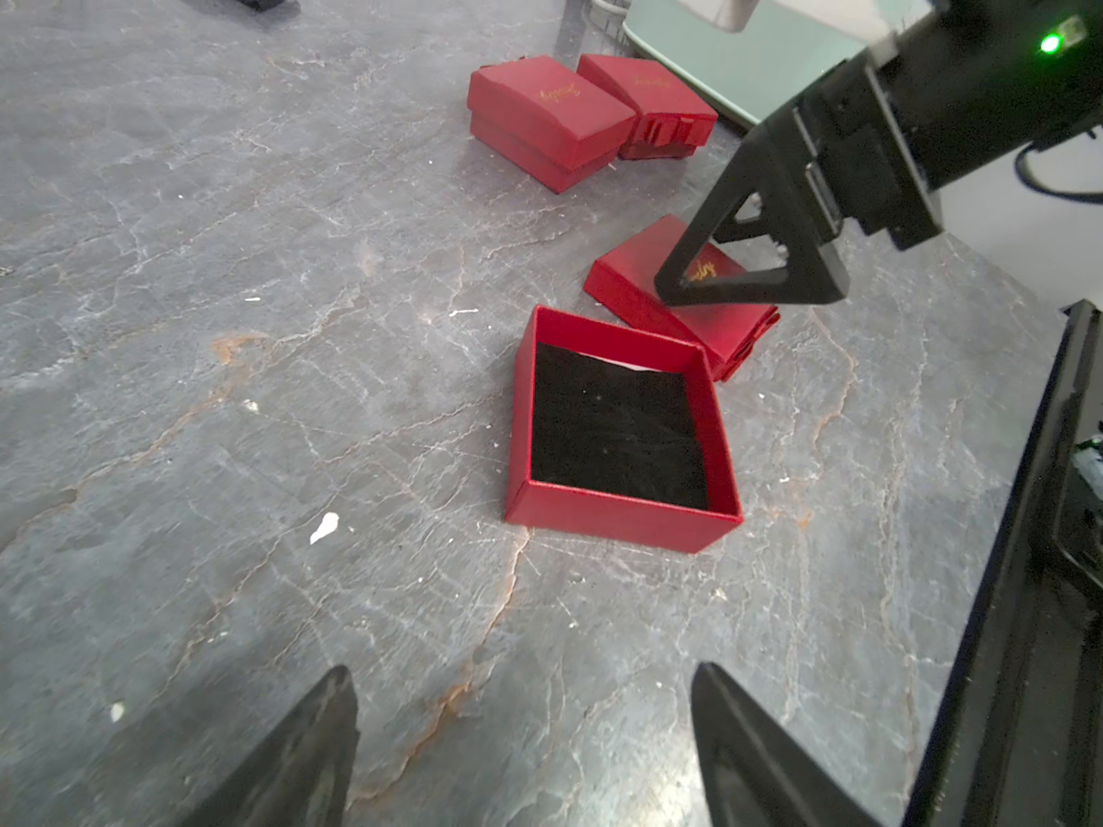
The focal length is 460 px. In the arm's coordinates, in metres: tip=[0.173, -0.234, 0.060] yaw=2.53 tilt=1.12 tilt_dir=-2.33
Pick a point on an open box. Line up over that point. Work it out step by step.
Open box: at (621, 429)
Spot straight below the gripper: (467, 710)
Offset right in the picture: about 0.058 m
Offset up in the picture: about 0.100 m
Picture right, in the arm's axes = (cos(yaw), sin(yaw)) = (cos(2.53), sin(2.53)) = (-0.819, 0.574)
Picture up, in the arm's axes = (-sin(yaw), cos(yaw)) = (-0.574, -0.819)
Move = offset right * picture right + offset up * picture up = 0.058 * (-0.819, 0.574) + 0.100 * (-0.574, -0.819) = (-0.105, -0.049) m
Target = tip + move = (0.173, -0.234) + (-0.105, -0.049) = (0.068, -0.283) m
Distance to move = sqrt((-0.105)^2 + (-0.049)^2) = 0.116 m
Already lined up (within 0.02 m)? 0.116 >= 0.02, so no
